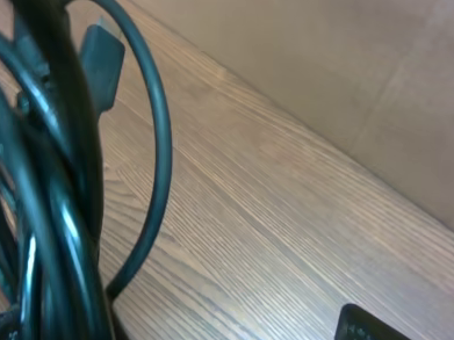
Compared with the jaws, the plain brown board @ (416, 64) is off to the right.
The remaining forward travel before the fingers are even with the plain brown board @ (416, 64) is 31.5 cm.
